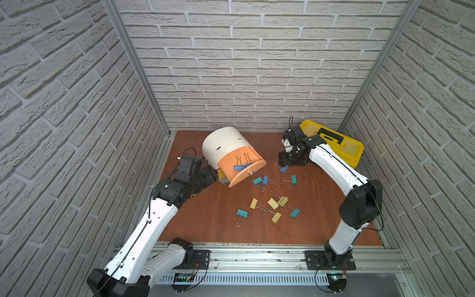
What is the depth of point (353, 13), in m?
0.74
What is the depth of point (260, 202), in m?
0.92
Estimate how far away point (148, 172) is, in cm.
103.7
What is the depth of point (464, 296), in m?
0.55
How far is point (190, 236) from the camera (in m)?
0.82
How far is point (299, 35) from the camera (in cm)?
80.7
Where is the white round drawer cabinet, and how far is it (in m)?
(222, 140), 0.903 m
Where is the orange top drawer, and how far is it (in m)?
(227, 165), 0.843 m
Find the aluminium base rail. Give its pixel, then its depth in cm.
(258, 258), 77.3 cm
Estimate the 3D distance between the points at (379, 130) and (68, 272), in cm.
136.8
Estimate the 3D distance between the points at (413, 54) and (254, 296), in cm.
114.0
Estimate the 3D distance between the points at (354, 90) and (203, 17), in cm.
86.7
